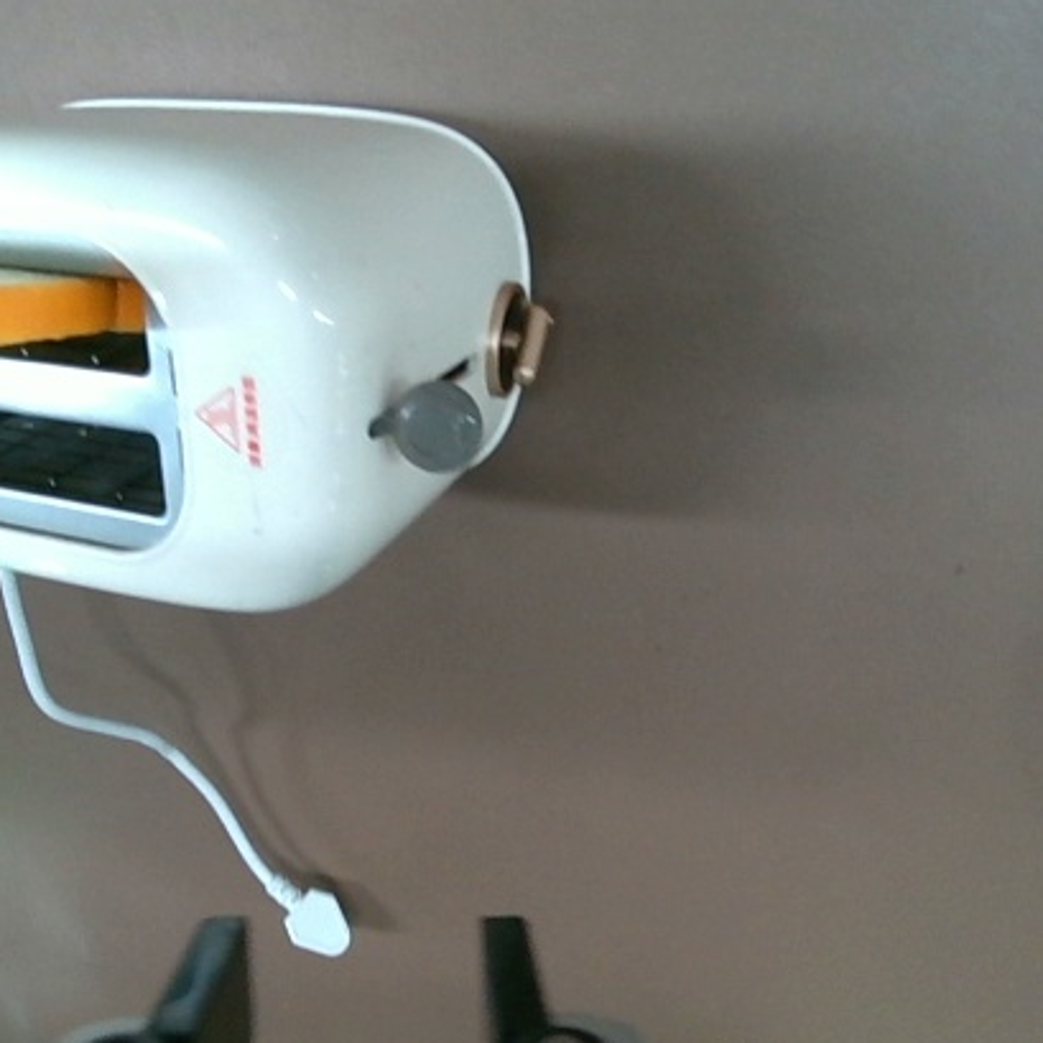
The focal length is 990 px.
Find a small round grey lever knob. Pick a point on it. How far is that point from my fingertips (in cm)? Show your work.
Where the fingertips would meet: at (370, 946), depth ≈ 15.5 cm
Small round grey lever knob: at (434, 427), depth ≈ 25.8 cm
Forward = object depth − fingertip depth = 25.8 − 15.5 = 10.3 cm
Right of the fingertips ≈ 1.0 cm
Down from the fingertips ≈ -10.1 cm
Straight-line distance = √(forward² + right² + down²) = √(10.3² + 1.0² + (-10.1)²) = 14.5 cm
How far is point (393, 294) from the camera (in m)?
0.261
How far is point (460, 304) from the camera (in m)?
0.301
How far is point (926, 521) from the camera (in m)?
0.359
